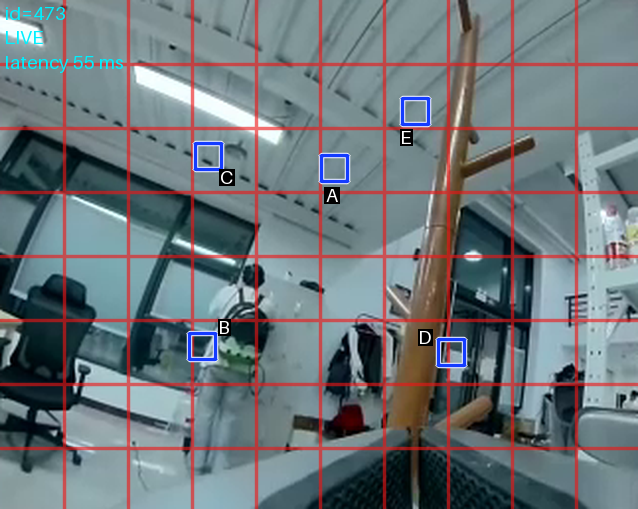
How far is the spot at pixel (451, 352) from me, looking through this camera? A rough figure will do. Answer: 16 feet
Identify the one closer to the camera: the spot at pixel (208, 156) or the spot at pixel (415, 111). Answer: the spot at pixel (415, 111)
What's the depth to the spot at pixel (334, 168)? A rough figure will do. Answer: 10 feet
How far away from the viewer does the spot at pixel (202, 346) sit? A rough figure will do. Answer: 12 feet
